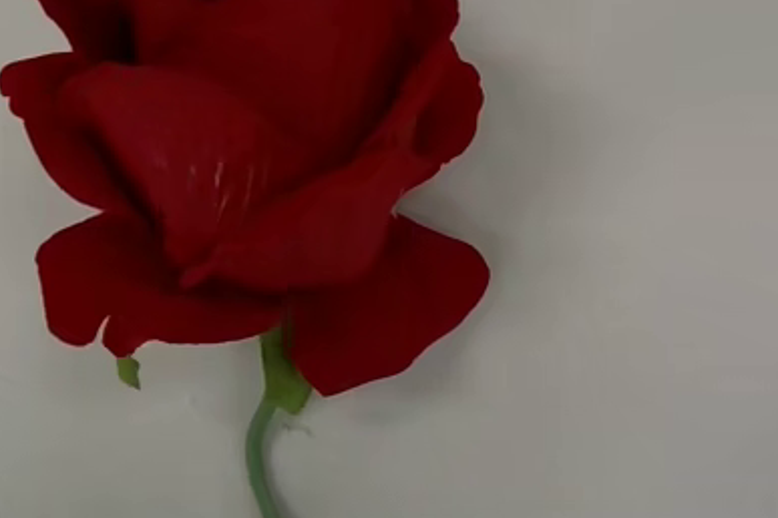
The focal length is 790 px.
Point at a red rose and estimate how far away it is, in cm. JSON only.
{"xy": [242, 131], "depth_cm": 12.5}
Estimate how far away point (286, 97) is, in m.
0.128
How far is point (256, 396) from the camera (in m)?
0.208
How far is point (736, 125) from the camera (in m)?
0.170
